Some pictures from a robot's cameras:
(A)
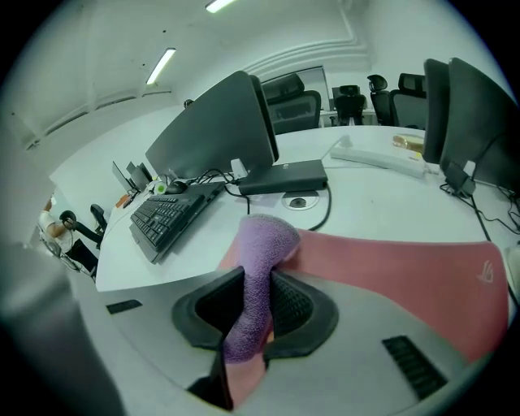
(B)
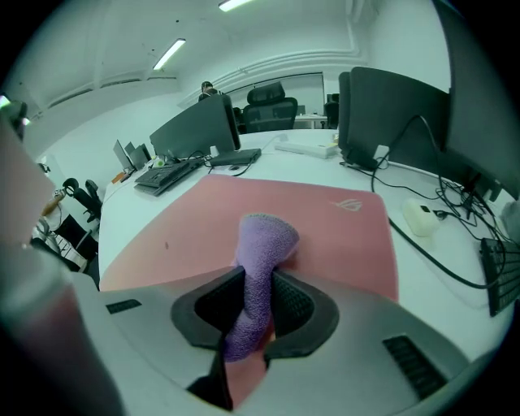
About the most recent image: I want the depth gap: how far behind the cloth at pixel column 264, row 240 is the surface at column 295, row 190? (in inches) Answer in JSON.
{"value_in": 5.1}
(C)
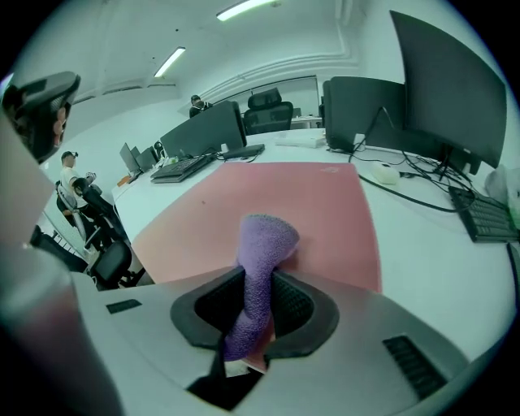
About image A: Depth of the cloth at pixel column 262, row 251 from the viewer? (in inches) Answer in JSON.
{"value_in": 3.7}
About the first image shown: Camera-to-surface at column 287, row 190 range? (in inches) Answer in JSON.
{"value_in": 9.2}
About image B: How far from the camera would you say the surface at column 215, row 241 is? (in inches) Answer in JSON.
{"value_in": 6.7}
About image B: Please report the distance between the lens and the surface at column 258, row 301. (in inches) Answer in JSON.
{"value_in": 3.2}
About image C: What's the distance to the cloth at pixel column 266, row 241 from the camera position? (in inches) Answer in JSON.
{"value_in": 3.9}
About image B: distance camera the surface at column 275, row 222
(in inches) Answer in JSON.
{"value_in": 4.1}
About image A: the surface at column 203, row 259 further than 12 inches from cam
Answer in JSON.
{"value": false}
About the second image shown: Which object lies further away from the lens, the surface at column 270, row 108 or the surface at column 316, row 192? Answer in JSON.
{"value": "surface at column 270, row 108"}
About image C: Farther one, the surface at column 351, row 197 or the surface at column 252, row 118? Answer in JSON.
{"value": "surface at column 252, row 118"}
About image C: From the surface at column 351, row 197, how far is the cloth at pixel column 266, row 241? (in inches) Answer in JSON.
{"value_in": 7.1}
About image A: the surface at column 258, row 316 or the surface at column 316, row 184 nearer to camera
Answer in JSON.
{"value": "surface at column 258, row 316"}
